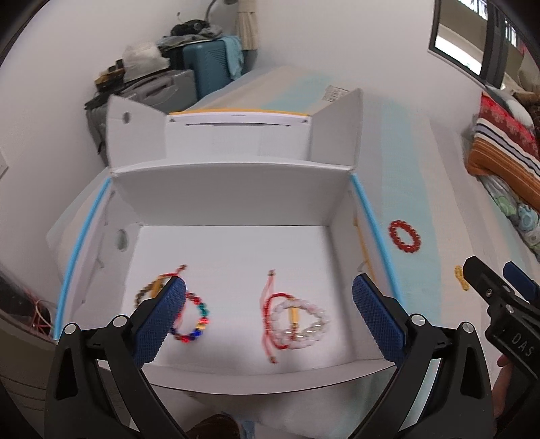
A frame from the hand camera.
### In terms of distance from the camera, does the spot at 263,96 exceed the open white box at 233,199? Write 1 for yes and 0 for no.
1

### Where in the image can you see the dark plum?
Not in this picture.

